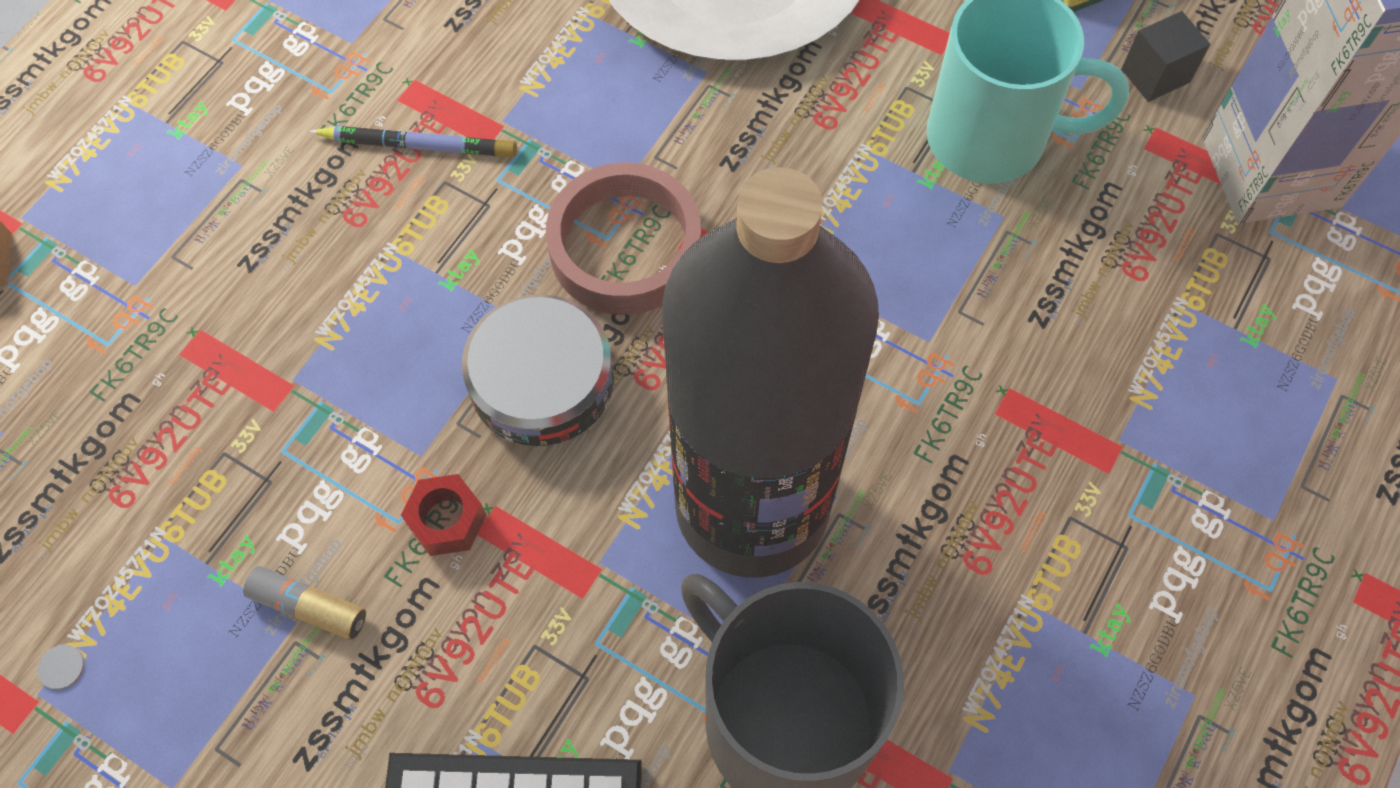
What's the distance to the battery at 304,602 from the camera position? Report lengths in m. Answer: 0.703m
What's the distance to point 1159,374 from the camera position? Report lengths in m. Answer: 0.776m
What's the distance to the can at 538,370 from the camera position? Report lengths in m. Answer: 0.740m
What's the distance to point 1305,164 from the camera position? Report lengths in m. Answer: 0.764m
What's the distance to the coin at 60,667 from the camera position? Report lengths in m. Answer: 0.705m
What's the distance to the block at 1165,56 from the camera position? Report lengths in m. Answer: 0.824m
